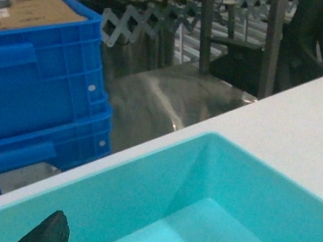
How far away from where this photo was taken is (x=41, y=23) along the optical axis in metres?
0.579

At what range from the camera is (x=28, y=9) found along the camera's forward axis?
2.203 ft

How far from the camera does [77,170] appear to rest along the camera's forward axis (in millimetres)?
546

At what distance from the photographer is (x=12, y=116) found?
539mm

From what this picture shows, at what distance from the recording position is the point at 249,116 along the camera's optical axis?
2.285 feet

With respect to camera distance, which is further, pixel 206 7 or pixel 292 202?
pixel 206 7

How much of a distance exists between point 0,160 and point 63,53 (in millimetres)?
185

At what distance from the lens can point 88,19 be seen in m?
0.566

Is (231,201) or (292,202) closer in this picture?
(292,202)

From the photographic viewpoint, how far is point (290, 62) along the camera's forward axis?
144.3cm

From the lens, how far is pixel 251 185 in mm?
391

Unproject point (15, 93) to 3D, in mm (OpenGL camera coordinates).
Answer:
(-209, 40, -525)

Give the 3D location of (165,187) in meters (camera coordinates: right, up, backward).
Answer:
(0.005, -0.080, -0.421)

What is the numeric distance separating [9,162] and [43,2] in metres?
0.333

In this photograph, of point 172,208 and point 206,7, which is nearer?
point 172,208

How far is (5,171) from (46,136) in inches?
3.26

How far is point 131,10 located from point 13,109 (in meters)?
1.112
